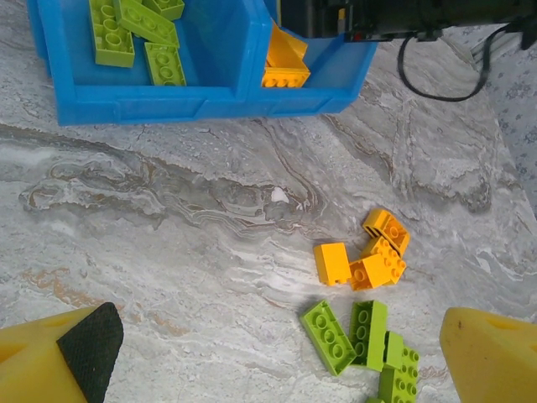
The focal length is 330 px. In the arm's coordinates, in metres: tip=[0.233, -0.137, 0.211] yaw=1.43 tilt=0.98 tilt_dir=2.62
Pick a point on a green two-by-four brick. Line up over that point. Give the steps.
Green two-by-four brick: pixel (398, 384)
Spot straight below the gripper: (151, 342)
Error right in the image: about 0.236 m
Error up in the image: about -0.034 m
Image right, in the arm's axes = (cos(yaw), sin(yaw)) = (cos(1.43), sin(1.43)) = (0.140, 0.990)
Image up, in the arm's axes = (-sin(yaw), cos(yaw)) = (-0.990, 0.140)
Move = error right * image right + error up * image up = 0.236 * (0.140, 0.990) + (-0.034) * (-0.990, 0.140) = (0.067, 0.229) m
Goal = tip + move = (0.233, -0.137) + (0.067, 0.229) = (0.300, 0.092) m
Length of the move = sqrt(0.067^2 + 0.229^2) = 0.239 m
Lined up to begin with (within 0.02 m)? 0.239 >= 0.02, so no
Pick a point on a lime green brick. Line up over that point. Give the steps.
Lime green brick: pixel (135, 17)
Spot straight below the gripper: (151, 342)
Error right in the image: about -0.066 m
Error up in the image: about 0.282 m
Image right, in the arm's axes = (cos(yaw), sin(yaw)) = (cos(1.43), sin(1.43)) = (0.140, 0.990)
Image up, in the arm's axes = (-sin(yaw), cos(yaw)) = (-0.990, 0.140)
Move = error right * image right + error up * image up = -0.066 * (0.140, 0.990) + 0.282 * (-0.990, 0.140) = (-0.288, -0.026) m
Goal = tip + move = (0.233, -0.137) + (-0.288, -0.026) = (-0.055, -0.163) m
Length of the move = sqrt((-0.288)^2 + (-0.026)^2) = 0.289 m
Lined up to begin with (within 0.02 m)? 0.289 >= 0.02, so no
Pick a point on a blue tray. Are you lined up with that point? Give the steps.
Blue tray: pixel (224, 35)
Spot straight below the gripper: (151, 342)
Error right in the image: about 0.010 m
Error up in the image: about 0.257 m
Image right, in the arm's axes = (cos(yaw), sin(yaw)) = (cos(1.43), sin(1.43)) = (0.140, 0.990)
Image up, in the arm's axes = (-sin(yaw), cos(yaw)) = (-0.990, 0.140)
Move = error right * image right + error up * image up = 0.010 * (0.140, 0.990) + 0.257 * (-0.990, 0.140) = (-0.253, 0.046) m
Goal = tip + move = (0.233, -0.137) + (-0.253, 0.046) = (-0.020, -0.091) m
Length of the move = sqrt((-0.253)^2 + 0.046^2) = 0.257 m
Lined up (within 0.02 m)? 0.257 >= 0.02, so no
